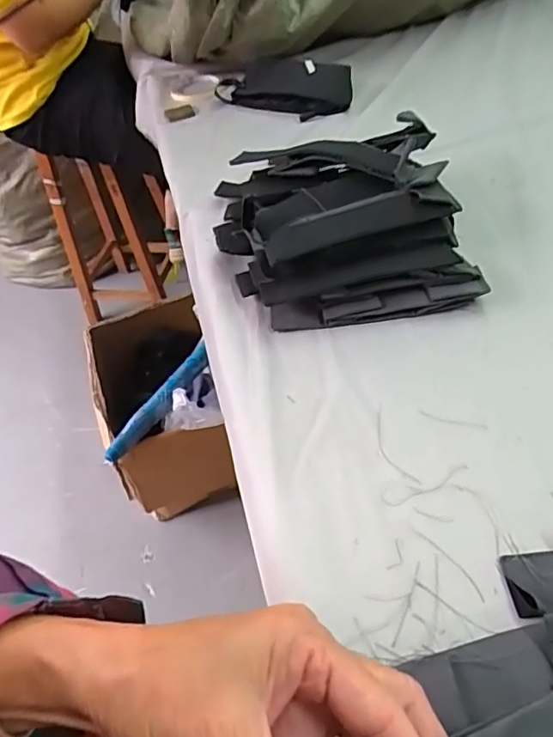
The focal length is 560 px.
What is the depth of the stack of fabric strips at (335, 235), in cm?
58.0
